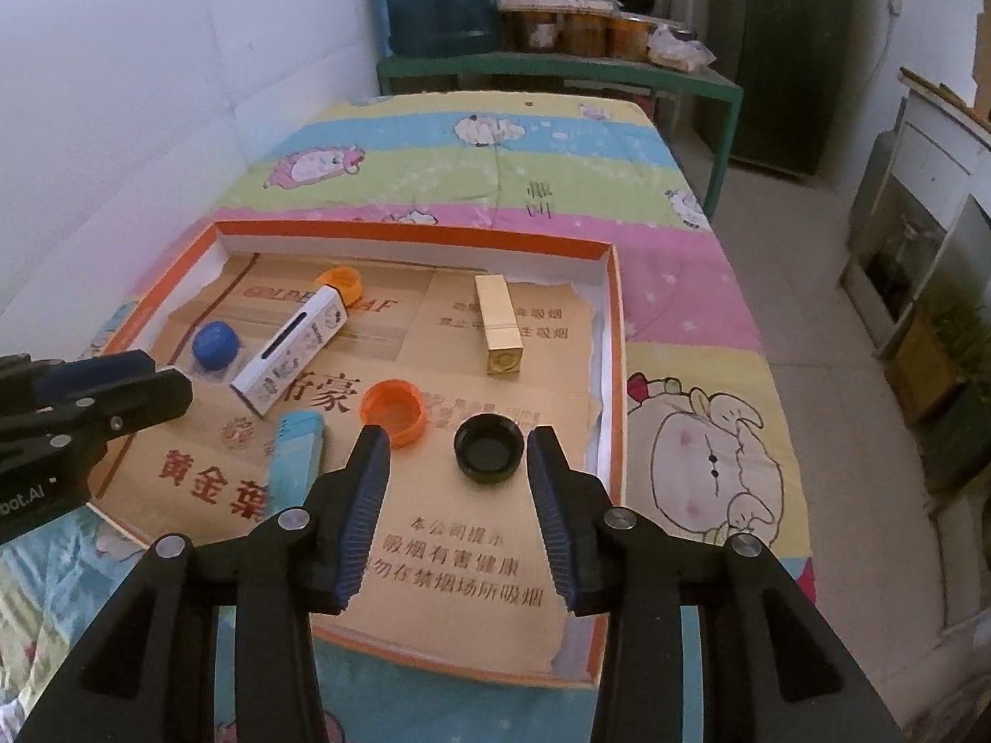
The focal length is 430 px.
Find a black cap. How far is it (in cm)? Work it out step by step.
Position in the image: (486, 440)
Edges: (488, 413), (488, 483)
Apparent span = 483 - 413 = 70 px
Real span ≈ 3.1 cm
Distance = focal length × real span / apparent span = 430 × 3.1 / 70 = 19.0 cm
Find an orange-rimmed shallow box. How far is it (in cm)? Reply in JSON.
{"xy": [455, 594], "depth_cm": 14.4}
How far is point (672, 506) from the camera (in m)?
0.162
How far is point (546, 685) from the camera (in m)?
0.096
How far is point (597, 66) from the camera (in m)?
0.732
